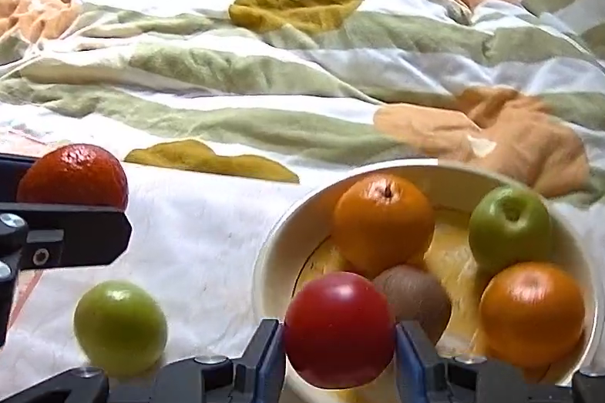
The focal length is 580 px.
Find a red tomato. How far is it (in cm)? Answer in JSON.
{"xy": [337, 324], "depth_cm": 13.5}
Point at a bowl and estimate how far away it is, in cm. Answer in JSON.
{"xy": [294, 254], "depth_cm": 35.4}
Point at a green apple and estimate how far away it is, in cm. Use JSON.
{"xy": [119, 320], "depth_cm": 28.9}
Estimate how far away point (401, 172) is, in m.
0.386
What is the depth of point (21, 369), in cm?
31.2
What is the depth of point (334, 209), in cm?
37.2
